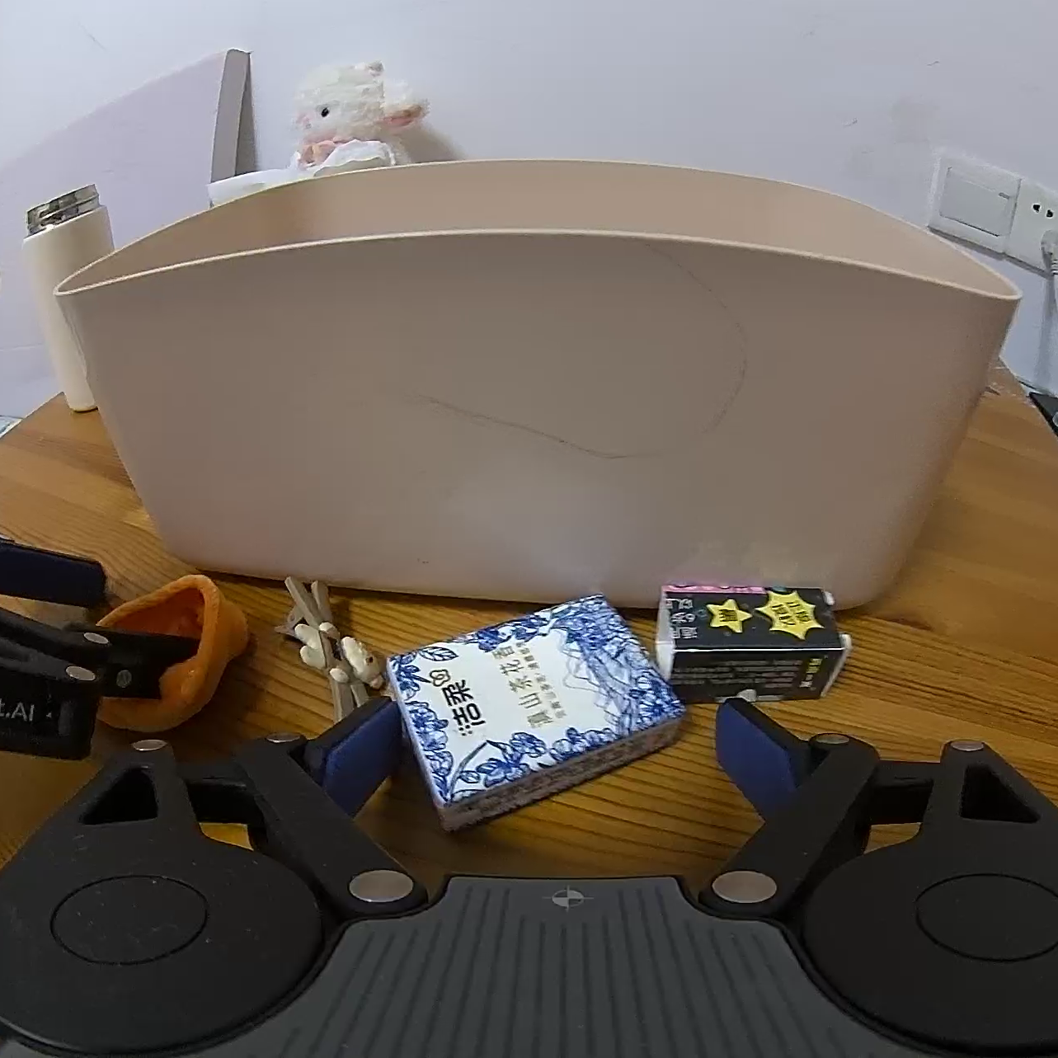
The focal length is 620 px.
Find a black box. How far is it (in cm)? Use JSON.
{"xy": [724, 639], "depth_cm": 15.8}
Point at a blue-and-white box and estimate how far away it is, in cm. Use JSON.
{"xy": [522, 709], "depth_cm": 14.1}
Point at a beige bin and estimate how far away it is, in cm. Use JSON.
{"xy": [467, 378], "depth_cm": 13.1}
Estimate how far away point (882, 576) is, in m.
0.176
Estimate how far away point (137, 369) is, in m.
0.132
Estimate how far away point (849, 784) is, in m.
0.078
